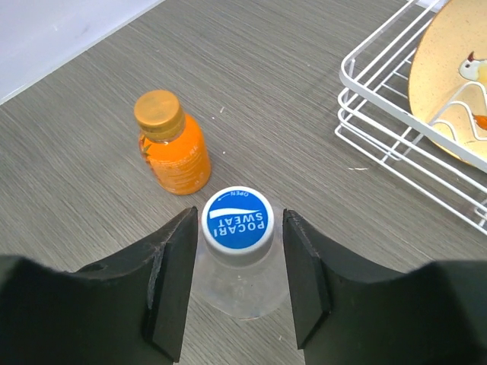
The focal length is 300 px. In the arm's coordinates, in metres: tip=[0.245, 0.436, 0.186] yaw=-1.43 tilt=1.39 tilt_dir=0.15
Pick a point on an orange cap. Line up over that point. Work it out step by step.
Orange cap: at (157, 110)
Spot straight below the gripper: (239, 218)
Offset right in the picture ≈ -0.071 m
Offset up in the picture ≈ 0.112 m
Picture right, in the arm's axes = (cos(yaw), sin(yaw)) = (cos(-1.43), sin(-1.43)) = (0.140, -0.990)
Picture up, in the arm's axes = (-sin(yaw), cos(yaw)) = (0.990, 0.140)
Move = offset right * picture right + offset up * picture up = -0.071 * (0.140, -0.990) + 0.112 * (0.990, 0.140) = (0.101, 0.086) m
New position = tip + move = (0.245, 0.436) + (0.101, 0.086) = (0.346, 0.522) m
Length of the move = sqrt(0.101^2 + 0.086^2) = 0.133 m
Lined up to begin with (within 0.02 m)? 0.133 >= 0.02, so no
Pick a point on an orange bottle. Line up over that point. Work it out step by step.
Orange bottle: at (171, 140)
Spot straight below the gripper: (239, 218)
Offset right in the picture ≈ -0.065 m
Offset up in the picture ≈ 0.100 m
Picture right, in the arm's axes = (cos(yaw), sin(yaw)) = (cos(-1.43), sin(-1.43)) = (0.140, -0.990)
Picture up, in the arm's axes = (-sin(yaw), cos(yaw)) = (0.990, 0.140)
Move = offset right * picture right + offset up * picture up = -0.065 * (0.140, -0.990) + 0.100 * (0.990, 0.140) = (0.090, 0.078) m
New position = tip + move = (0.245, 0.436) + (0.090, 0.078) = (0.335, 0.514) m
Length of the move = sqrt(0.090^2 + 0.078^2) = 0.119 m
Lined up to begin with (within 0.02 m)? 0.119 >= 0.02, so no
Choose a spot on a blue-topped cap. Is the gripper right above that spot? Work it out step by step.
Blue-topped cap: at (237, 217)
Spot straight below the gripper: (239, 218)
Offset right in the picture ≈ 0.002 m
Offset up in the picture ≈ -0.010 m
Picture right, in the arm's axes = (cos(yaw), sin(yaw)) = (cos(-1.43), sin(-1.43)) = (0.140, -0.990)
Picture up, in the arm's axes = (-sin(yaw), cos(yaw)) = (0.990, 0.140)
Move = offset right * picture right + offset up * picture up = 0.002 * (0.140, -0.990) + (-0.010) * (0.990, 0.140) = (-0.010, -0.003) m
New position = tip + move = (0.245, 0.436) + (-0.010, -0.003) = (0.235, 0.433) m
Length of the move = sqrt((-0.010)^2 + (-0.003)^2) = 0.010 m
Lined up (within 0.02 m)? 0.010 < 0.02, so yes
